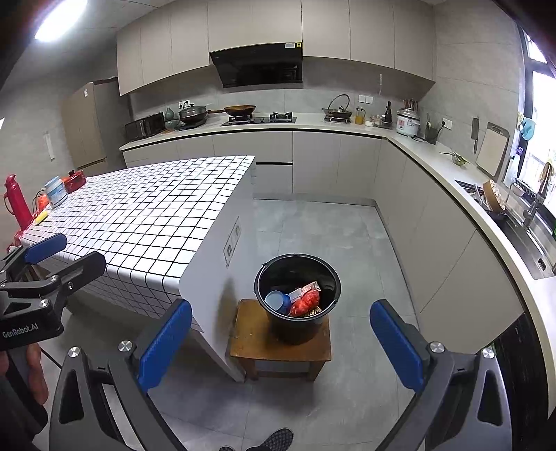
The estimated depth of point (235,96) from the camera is 199.8 centimeters.
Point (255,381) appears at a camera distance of 92.5 centimeters.
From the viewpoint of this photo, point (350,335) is 110.8 centimeters away.
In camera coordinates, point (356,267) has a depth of 150.9 centimeters.
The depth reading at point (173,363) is 96.3 centimeters.
